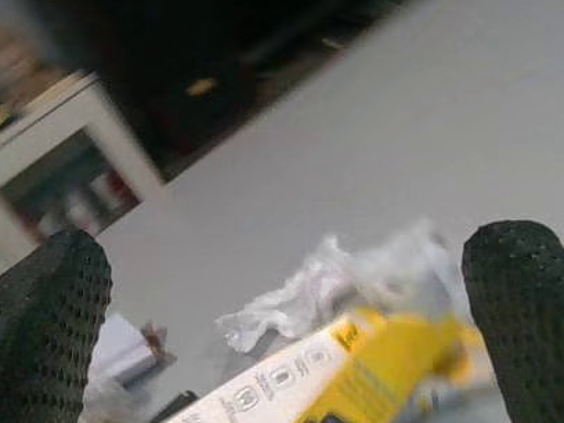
<question>For the log: distance between the surface at 185,184 and the surface at 499,326? Round it. Say it as you would aloud.</question>
<answer>Seventy-two centimetres.</answer>
<question>the camera and the surface at 69,91 less than 50 centimetres apart? Yes or no?</question>
<answer>No.</answer>
<question>Which is the closer of the two, the surface at 499,326 or the surface at 351,394?</question>
<answer>The surface at 499,326.</answer>
<question>Tell me which of the surface at 487,250 and the surface at 32,114 is more distant from the lens.</question>
<answer>The surface at 32,114.</answer>
<question>Distance from the surface at 32,114 to the surface at 351,394? Round it. Say it as you would aloud.</question>
<answer>One hundred six centimetres.</answer>
<question>More than 4 centimetres between the camera and the surface at 6,336? Yes or no?</question>
<answer>Yes.</answer>
<question>Tell me the distance between the surface at 487,250 and the surface at 6,336. Round it. Say it as you would aloud.</question>
<answer>Seven centimetres.</answer>
